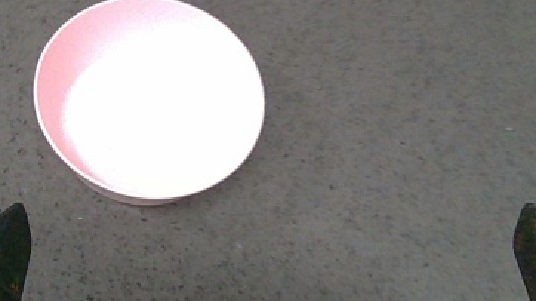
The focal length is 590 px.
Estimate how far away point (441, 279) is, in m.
0.344
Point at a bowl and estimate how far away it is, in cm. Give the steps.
Location: (148, 94)
Edges: (75, 172), (223, 24)
Size in the image = √((223 - 75)² + (172 - 24)²) = 209 px
True size ≈ 11.8 cm
Distance from the camera = focal length × true size / size in the image = 590 × 11.8 / 209 = 33.3 cm
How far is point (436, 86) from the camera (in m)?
0.419
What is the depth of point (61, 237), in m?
0.308
